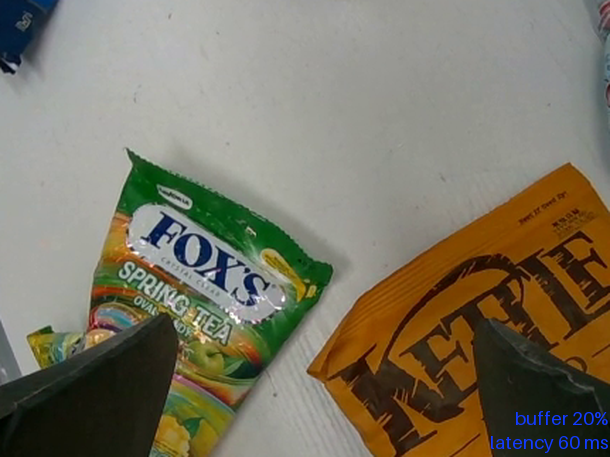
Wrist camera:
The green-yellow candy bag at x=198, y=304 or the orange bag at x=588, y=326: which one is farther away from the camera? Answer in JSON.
{"estimate": "green-yellow candy bag"}
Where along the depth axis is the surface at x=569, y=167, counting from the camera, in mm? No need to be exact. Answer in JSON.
{"estimate_mm": 284}
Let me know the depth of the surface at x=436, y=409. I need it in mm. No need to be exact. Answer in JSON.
{"estimate_mm": 245}
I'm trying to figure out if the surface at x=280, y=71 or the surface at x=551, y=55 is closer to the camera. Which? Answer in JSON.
{"estimate": "surface at x=551, y=55"}
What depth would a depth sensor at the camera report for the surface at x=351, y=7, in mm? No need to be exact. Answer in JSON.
{"estimate_mm": 335}
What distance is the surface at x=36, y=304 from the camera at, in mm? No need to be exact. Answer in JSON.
{"estimate_mm": 376}
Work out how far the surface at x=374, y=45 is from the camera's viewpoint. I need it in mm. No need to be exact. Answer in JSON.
{"estimate_mm": 328}
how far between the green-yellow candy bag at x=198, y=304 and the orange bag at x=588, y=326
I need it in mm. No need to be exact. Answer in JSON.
{"estimate_mm": 196}
